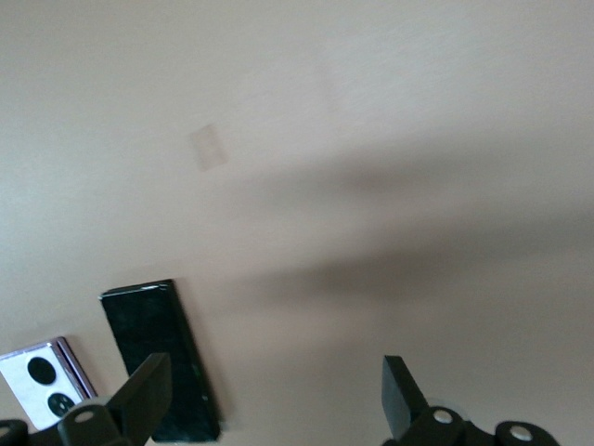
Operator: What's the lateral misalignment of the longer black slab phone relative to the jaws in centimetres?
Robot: 12.2 cm left
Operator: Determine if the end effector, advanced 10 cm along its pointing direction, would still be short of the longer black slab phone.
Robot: yes
